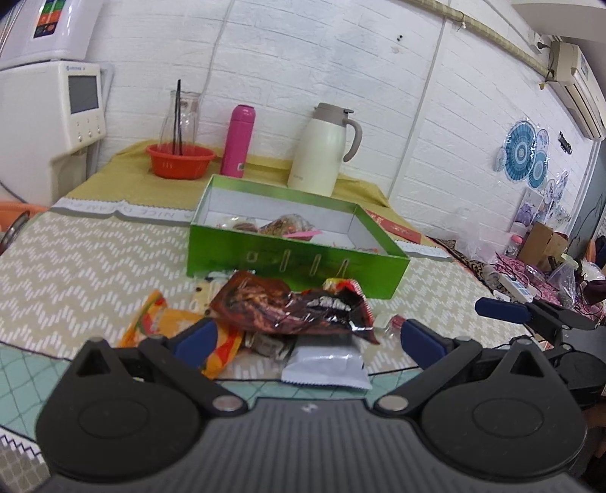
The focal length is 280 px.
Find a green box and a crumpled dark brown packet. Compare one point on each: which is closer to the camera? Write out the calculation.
Green box: pixel (295, 261), depth ≈ 32.2 cm
Crumpled dark brown packet: pixel (288, 307), depth ≈ 25.2 cm
Depths: 25.2 < 32.2
Answer: crumpled dark brown packet
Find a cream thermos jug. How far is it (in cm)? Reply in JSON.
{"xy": [322, 151], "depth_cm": 70.4}
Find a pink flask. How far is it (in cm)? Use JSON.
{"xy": [238, 141], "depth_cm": 65.7}
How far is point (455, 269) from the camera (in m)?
0.581
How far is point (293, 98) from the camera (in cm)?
71.6
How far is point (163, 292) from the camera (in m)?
0.268
